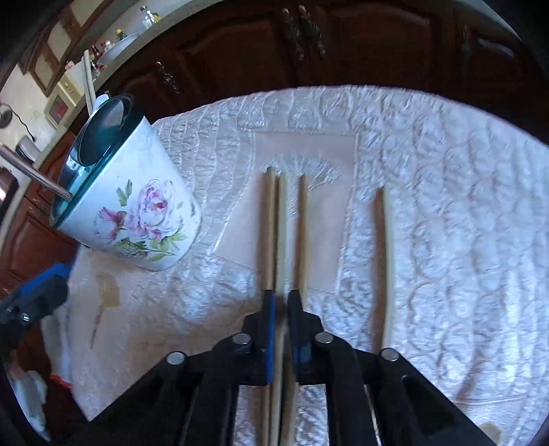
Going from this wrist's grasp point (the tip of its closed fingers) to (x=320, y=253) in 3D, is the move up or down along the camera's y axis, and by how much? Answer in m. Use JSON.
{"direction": "up", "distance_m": 0.030}

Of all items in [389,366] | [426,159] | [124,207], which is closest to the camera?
[389,366]

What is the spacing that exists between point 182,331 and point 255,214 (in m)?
0.12

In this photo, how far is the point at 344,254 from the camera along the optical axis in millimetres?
147

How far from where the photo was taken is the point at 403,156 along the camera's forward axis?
14.1 cm

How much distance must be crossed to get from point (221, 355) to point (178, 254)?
0.12 metres

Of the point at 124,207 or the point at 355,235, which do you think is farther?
the point at 355,235

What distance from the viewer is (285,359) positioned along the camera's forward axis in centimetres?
12.3

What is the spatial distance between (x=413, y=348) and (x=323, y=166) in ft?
0.52

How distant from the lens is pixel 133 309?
18.1 cm

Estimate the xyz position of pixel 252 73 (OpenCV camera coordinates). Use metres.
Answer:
(-0.065, -0.459, 0.431)

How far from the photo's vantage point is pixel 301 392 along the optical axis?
0.11 meters

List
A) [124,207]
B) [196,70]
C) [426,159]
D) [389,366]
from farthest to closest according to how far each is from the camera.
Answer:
[196,70] > [426,159] > [124,207] > [389,366]

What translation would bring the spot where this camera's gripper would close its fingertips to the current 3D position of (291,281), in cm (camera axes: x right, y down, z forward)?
(0.9, -1.0, 1.9)

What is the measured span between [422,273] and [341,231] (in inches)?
2.75

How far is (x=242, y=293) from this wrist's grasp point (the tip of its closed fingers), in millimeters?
39

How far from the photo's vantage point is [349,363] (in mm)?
64

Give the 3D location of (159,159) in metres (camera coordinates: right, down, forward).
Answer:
(-0.082, -0.059, 0.124)

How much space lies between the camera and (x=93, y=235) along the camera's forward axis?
0.318 ft

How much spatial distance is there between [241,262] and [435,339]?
0.16m

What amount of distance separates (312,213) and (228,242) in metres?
0.07

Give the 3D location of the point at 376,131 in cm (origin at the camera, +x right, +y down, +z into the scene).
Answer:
(8.5, -9.5, 14.6)

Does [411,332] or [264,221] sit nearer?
[411,332]

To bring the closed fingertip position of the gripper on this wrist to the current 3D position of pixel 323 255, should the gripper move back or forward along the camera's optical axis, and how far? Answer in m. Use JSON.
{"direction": "forward", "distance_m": 0.022}

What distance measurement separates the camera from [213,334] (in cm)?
14.7

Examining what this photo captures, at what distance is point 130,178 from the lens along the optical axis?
100 mm

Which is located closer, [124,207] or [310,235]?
[124,207]
